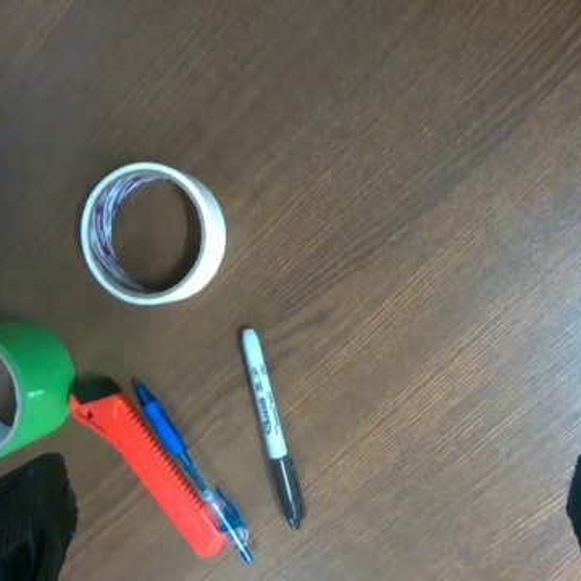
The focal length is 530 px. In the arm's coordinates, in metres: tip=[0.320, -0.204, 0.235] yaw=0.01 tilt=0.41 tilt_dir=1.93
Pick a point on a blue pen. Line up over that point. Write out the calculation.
Blue pen: at (231, 523)
Going straight down, the gripper lands at: (384, 326)
Gap right in the picture ≈ -0.102 m
Gap up in the picture ≈ -0.138 m
Picture right, in the arm's axes = (cos(yaw), sin(yaw)) = (cos(0.01), sin(0.01)) = (1.000, 0.010)
Picture up, in the arm's axes = (-sin(yaw), cos(yaw)) = (-0.010, 1.000)
Move = gap right · picture right + gap up · picture up = -0.102 · (1.000, 0.010) + (-0.138) · (-0.010, 1.000) = (-0.101, -0.139) m
Goal = tip + move = (0.320, -0.204) + (-0.101, -0.139) = (0.219, -0.343) m
Distance to move = √((-0.101)² + (-0.139)²) = 0.172 m
Already lined up (within 0.02 m)? 0.172 ≥ 0.02, so no
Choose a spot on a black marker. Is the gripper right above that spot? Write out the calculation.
Black marker: at (286, 478)
Going straight down, the gripper lands at: (384, 326)
Gap right in the picture ≈ -0.063 m
Gap up in the picture ≈ -0.101 m
Picture right, in the arm's axes = (cos(yaw), sin(yaw)) = (cos(0.01), sin(0.01)) = (1.000, 0.010)
Picture up, in the arm's axes = (-sin(yaw), cos(yaw)) = (-0.010, 1.000)
Move = gap right · picture right + gap up · picture up = -0.063 · (1.000, 0.010) + (-0.101) · (-0.010, 1.000) = (-0.062, -0.102) m
Goal = tip + move = (0.320, -0.204) + (-0.062, -0.102) = (0.258, -0.306) m
Distance to move = √((-0.062)² + (-0.102)²) = 0.119 m
Lined up (within 0.02 m)? 0.119 ≥ 0.02, so no
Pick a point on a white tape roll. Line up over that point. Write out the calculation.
White tape roll: at (134, 175)
Going straight down, the gripper lands at: (384, 326)
Gap right in the picture ≈ -0.163 m
Gap up in the picture ≈ 0.098 m
Picture right, in the arm's axes = (cos(yaw), sin(yaw)) = (cos(0.01), sin(0.01)) = (1.000, 0.010)
Picture up, in the arm's axes = (-sin(yaw), cos(yaw)) = (-0.010, 1.000)
Move = gap right · picture right + gap up · picture up = -0.163 · (1.000, 0.010) + 0.098 · (-0.010, 1.000) = (-0.164, 0.096) m
Goal = tip + move = (0.320, -0.204) + (-0.164, 0.096) = (0.156, -0.108) m
Distance to move = √((-0.164)² + 0.096²) = 0.190 m
Already lined up (within 0.02 m)? 0.190 ≥ 0.02, so no
